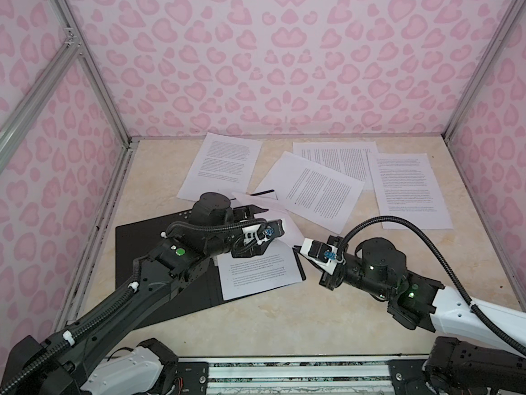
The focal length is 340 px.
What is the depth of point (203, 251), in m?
0.60
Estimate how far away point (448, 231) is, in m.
0.98
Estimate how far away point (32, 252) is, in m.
0.81
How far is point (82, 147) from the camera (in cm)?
102.2
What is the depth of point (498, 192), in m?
1.02
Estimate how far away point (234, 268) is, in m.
0.92
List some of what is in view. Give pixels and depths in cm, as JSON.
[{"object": "printed sheet", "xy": [360, 157], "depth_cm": 117.5}]
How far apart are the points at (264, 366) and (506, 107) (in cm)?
96.9
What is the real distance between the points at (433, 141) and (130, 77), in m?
1.07
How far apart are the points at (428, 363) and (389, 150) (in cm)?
70.3
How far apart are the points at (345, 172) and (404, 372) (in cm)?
58.2
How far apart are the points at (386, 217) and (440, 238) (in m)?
0.51
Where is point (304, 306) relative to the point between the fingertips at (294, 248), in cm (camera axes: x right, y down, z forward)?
3.4, 17.7, 12.5
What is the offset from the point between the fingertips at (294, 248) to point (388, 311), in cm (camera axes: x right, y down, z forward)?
16.0, 8.2, -12.6
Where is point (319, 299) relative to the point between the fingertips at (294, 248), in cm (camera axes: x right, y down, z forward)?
7.4, 16.4, 13.2
